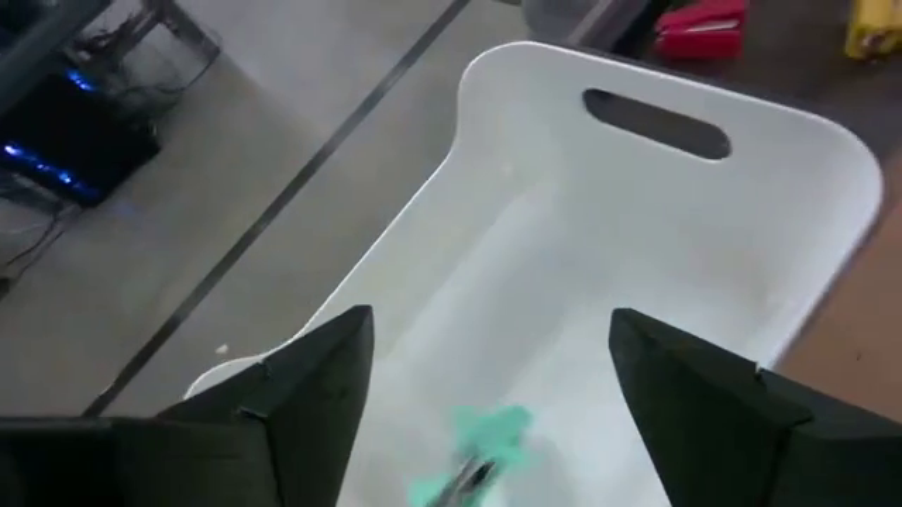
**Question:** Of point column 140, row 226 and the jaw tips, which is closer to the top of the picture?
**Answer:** point column 140, row 226

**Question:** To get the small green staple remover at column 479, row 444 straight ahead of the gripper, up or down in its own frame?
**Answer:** down

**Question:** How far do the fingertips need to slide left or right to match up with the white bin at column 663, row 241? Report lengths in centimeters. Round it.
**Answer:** right 8 centimeters

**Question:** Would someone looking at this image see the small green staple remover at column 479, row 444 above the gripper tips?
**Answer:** no

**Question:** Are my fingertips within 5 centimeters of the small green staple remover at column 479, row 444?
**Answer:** no

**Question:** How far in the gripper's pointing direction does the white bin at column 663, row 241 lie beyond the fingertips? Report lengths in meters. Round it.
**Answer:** roughly 0.09 meters

